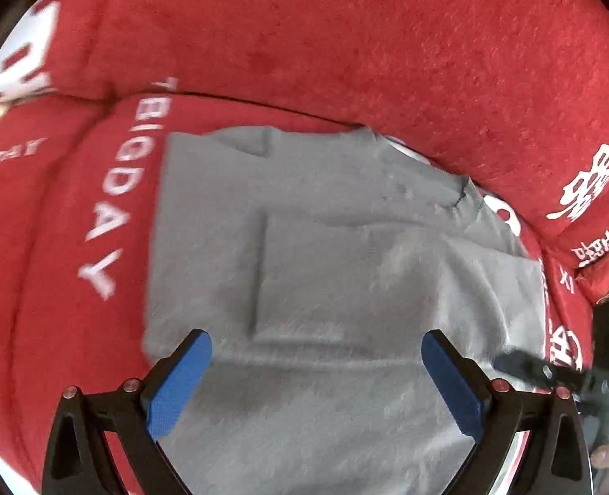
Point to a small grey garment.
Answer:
(335, 265)

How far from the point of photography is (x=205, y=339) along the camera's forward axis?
10.0 centimetres

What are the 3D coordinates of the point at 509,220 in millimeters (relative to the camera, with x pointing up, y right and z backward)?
(45, 309, -292)

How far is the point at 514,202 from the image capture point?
28.2cm

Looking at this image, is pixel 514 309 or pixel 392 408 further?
pixel 514 309

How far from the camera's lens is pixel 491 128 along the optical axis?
0.178 m

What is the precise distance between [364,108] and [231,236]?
6.31 inches

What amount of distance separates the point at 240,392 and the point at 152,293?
74 millimetres

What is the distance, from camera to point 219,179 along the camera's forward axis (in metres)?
0.171

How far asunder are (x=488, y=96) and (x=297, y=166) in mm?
182

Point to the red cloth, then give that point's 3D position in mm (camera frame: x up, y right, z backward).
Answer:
(272, 50), at (151, -26, -152)

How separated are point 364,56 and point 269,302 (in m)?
0.187

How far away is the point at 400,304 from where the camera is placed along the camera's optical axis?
0.591ft

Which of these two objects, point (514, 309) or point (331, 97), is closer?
point (331, 97)

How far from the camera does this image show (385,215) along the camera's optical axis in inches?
8.18

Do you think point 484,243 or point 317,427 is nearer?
point 317,427

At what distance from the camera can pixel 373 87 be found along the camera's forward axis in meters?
0.175

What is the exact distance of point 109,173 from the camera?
164mm

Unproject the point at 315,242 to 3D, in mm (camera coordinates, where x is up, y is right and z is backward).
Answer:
(3, 8, -176)
